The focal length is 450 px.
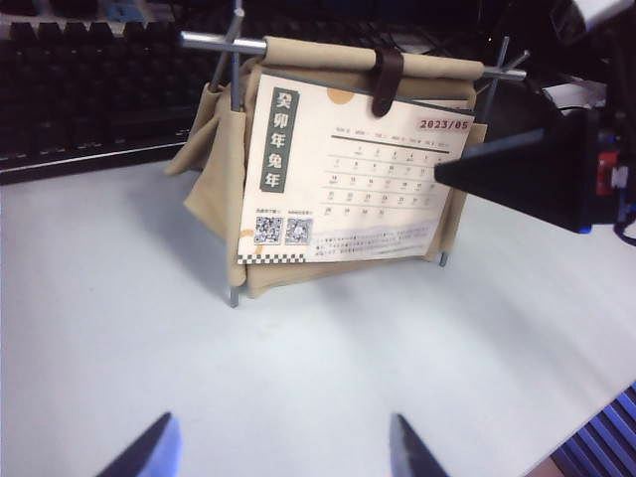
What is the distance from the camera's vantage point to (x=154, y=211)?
329 mm

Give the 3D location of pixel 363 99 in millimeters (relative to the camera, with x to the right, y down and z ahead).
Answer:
(21, -79, 256)

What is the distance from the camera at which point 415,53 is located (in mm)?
618

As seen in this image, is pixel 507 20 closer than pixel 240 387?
No

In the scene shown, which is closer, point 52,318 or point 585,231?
point 585,231

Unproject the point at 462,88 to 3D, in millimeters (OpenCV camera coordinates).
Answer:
(88, -98, 293)

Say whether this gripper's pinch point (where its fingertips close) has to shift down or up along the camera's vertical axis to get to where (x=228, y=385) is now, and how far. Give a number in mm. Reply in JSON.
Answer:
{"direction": "down", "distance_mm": 46}

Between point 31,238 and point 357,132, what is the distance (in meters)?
0.213

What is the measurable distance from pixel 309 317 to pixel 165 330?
9.3 centimetres

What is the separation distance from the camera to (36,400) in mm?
227

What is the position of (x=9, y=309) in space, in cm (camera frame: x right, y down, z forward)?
(-17.6, 3.9, 25.2)

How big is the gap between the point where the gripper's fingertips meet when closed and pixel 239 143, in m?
0.172

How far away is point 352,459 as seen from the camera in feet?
0.842

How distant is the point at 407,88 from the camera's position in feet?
0.900

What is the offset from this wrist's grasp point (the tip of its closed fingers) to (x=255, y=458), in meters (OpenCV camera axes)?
(-0.028, 0.079, 0.146)

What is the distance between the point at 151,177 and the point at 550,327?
0.345 metres

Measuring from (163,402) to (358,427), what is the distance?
0.112 metres

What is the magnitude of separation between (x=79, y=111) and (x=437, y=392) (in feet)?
1.044

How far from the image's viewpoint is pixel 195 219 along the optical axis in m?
0.336

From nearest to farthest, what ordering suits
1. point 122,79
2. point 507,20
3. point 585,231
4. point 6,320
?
point 585,231 → point 6,320 → point 122,79 → point 507,20

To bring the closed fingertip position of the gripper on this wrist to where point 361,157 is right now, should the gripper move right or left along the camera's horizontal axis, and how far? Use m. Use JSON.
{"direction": "right", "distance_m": 0.030}

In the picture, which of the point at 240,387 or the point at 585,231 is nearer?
the point at 585,231

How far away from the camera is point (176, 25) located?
0.457 metres

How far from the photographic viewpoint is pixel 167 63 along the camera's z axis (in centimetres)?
39.1

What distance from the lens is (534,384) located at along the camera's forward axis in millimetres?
334

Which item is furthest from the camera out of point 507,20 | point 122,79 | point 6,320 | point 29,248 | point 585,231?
point 507,20

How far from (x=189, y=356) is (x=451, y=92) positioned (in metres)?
0.231
